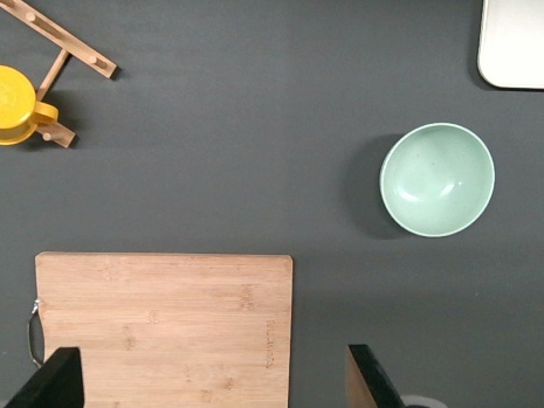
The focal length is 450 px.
| depth of the point at (x=243, y=125) | 0.572 m |
| depth at the point at (x=62, y=208) | 0.570 m |
| camera depth of the point at (x=392, y=189) | 0.582 m |
| the point at (x=467, y=278) depth value | 0.623 m |
| the point at (x=212, y=311) range from camera | 0.591 m |
| the point at (x=386, y=14) distance from lens | 0.565 m |
| the point at (x=467, y=278) to the point at (x=62, y=208) dist | 0.543 m |
| the point at (x=322, y=171) camera distance | 0.588 m |
